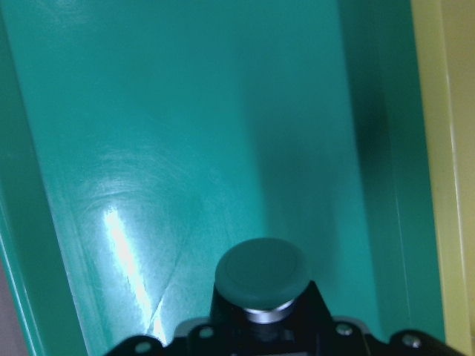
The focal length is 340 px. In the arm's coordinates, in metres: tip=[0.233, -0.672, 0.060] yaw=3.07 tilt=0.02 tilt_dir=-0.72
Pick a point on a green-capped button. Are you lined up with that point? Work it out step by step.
Green-capped button: at (263, 274)
Going straight down, the gripper lands at: (265, 304)
Offset right in the image ≈ -0.001 m
Offset up in the image ≈ 0.020 m
Image right, in the arm's axes = (cos(yaw), sin(yaw)) = (cos(3.07), sin(3.07)) = (-0.997, 0.072)
Image up, in the arm's axes = (-sin(yaw), cos(yaw)) = (-0.072, -0.997)
Move = offset right × image right + offset up × image up = -0.001 × (-0.997, 0.072) + 0.020 × (-0.072, -0.997) = (0.000, -0.020) m
Goal = tip + move = (0.233, -0.672) + (0.000, -0.020) = (0.233, -0.692) m
Length of the move = √(0.000² + (-0.020)²) = 0.02000 m
Lined up (within 0.02 m)? 0.02000 ≥ 0.02, so no
